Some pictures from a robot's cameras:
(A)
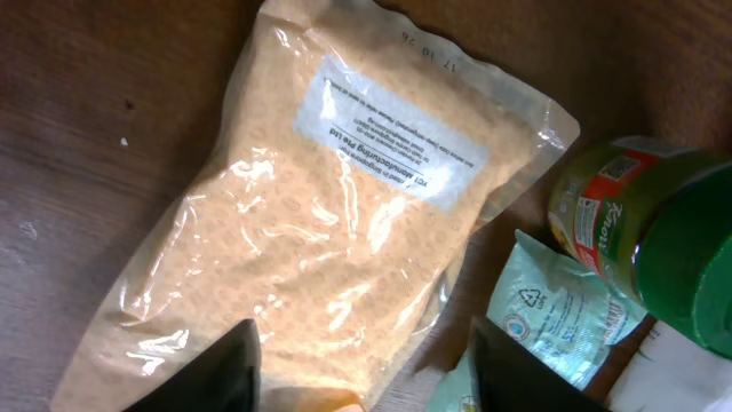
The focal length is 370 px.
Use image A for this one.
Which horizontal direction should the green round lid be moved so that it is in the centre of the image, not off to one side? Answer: Left.
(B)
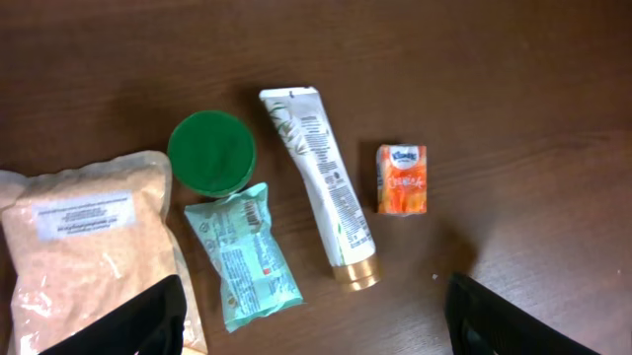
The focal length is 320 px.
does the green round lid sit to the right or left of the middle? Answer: Left.
